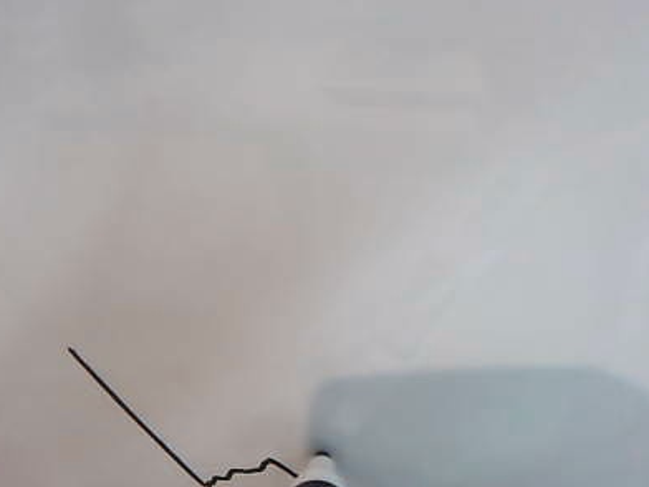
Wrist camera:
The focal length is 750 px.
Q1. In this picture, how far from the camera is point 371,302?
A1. It's about 0.154 m away.

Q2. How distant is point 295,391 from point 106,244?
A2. 0.057 m or so.

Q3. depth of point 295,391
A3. Estimated at 0.184 m.

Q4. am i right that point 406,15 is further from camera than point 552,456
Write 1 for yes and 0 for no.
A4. 0

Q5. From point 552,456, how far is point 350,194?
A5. roughly 0.073 m

